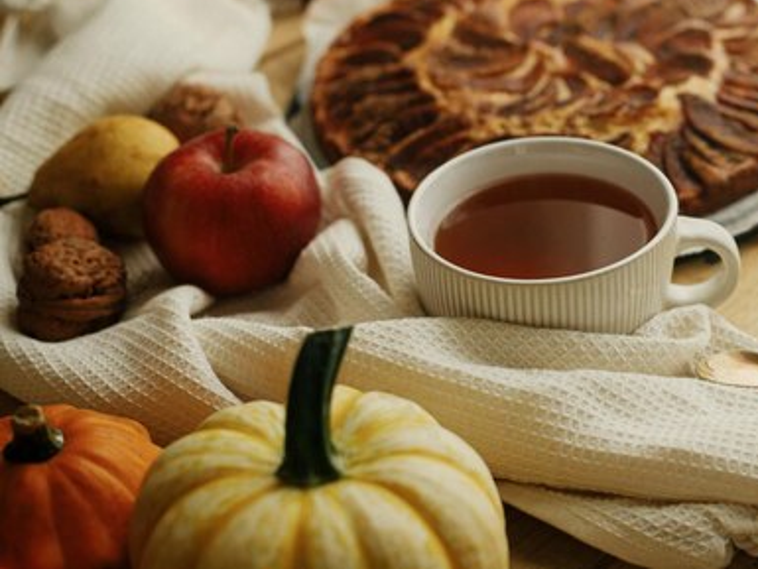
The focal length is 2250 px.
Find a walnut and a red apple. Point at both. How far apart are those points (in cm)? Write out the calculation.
Walnut: at (69, 290), depth ≈ 92.4 cm
Red apple: at (231, 209), depth ≈ 93.7 cm
Difference across the image ≈ 7.2 cm
Depth difference = 93.7 - 92.4 = 1.3 cm
Distance = sqrt(difference across the image^2 + depth difference^2) = sqrt(7.2^2 + 1.3^2) = 7.3 cm
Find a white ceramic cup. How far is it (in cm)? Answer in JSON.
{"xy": [566, 294], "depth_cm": 87.4}
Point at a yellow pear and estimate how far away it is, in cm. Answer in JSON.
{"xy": [105, 172], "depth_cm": 97.8}
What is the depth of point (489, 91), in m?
1.07
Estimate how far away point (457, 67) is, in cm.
109.0
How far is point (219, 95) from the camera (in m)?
1.05
